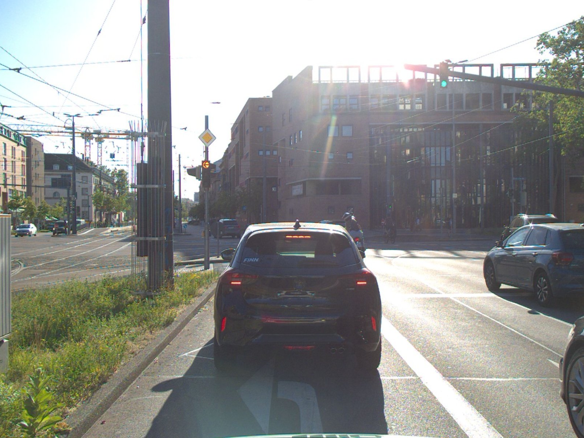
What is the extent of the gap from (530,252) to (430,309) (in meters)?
2.65

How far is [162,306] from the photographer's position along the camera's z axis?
950 centimetres

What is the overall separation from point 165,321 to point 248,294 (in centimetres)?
285

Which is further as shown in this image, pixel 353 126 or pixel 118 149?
pixel 353 126

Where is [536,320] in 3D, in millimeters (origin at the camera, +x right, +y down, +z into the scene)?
(3820, 1509, 9107)

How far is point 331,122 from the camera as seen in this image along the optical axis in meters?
74.9

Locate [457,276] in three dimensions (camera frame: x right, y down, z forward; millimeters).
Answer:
(4469, 1486, 15781)

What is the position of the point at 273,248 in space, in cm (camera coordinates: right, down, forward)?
(-18, 28, 581)

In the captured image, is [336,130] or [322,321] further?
[336,130]

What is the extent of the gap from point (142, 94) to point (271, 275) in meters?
6.45

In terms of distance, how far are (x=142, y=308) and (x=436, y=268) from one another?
38.6 feet

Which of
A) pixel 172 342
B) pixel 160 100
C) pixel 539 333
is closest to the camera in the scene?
pixel 172 342

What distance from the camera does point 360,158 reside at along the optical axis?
74.6 metres

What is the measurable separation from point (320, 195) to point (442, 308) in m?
64.9

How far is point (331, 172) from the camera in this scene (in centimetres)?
7487

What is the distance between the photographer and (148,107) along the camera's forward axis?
36.6 feet

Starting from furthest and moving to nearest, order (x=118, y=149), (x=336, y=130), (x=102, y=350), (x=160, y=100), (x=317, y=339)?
(x=336, y=130)
(x=118, y=149)
(x=160, y=100)
(x=102, y=350)
(x=317, y=339)

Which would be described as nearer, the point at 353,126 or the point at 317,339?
the point at 317,339

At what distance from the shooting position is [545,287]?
10580 mm

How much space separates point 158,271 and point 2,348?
222 inches

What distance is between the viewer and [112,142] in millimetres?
39713

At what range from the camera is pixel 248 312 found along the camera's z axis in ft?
18.5

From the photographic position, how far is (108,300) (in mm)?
10077
